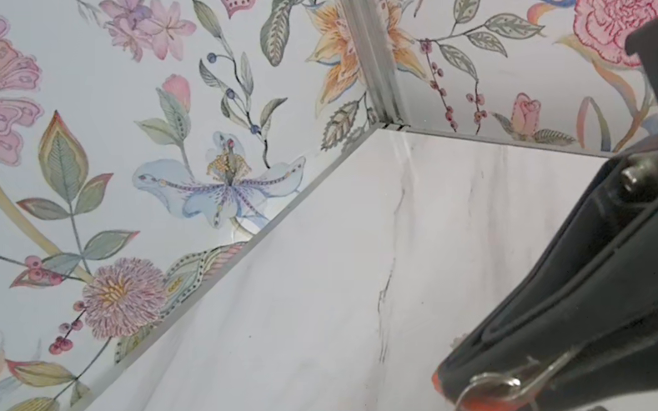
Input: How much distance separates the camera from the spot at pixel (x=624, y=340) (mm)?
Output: Relative to the camera, the spot at pixel (x=624, y=340) sits at a depth of 99 millimeters.
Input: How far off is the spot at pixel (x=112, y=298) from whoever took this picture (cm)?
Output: In camera coordinates, the spot at pixel (x=112, y=298) has a depth of 73.5 centimeters.
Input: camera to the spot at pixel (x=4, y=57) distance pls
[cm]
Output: The spot at pixel (x=4, y=57) lies at roughly 63.8 centimeters from the camera.
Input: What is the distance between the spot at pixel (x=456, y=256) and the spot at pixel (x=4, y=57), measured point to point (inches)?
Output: As the crow flies, the spot at pixel (x=456, y=256) to the spot at pixel (x=4, y=57) is 18.3 inches.
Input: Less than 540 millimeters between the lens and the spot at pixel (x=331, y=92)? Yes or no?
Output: no
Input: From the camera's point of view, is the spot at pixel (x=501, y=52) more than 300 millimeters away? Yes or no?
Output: yes
